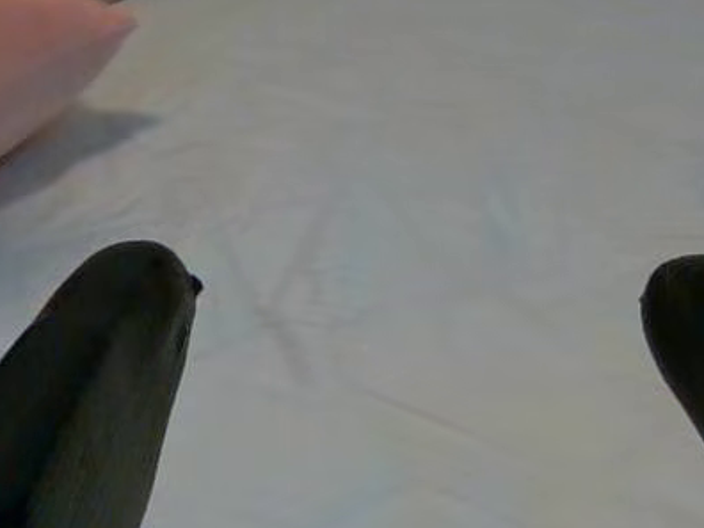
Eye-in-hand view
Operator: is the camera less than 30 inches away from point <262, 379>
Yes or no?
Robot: yes
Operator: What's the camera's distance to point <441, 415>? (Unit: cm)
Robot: 31.4 centimeters
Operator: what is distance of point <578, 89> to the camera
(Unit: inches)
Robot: 23.0 inches
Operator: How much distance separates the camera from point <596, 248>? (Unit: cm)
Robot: 40.7 centimeters
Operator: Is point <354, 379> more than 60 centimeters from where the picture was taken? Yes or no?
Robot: no
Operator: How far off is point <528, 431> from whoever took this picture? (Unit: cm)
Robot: 30.5 centimeters
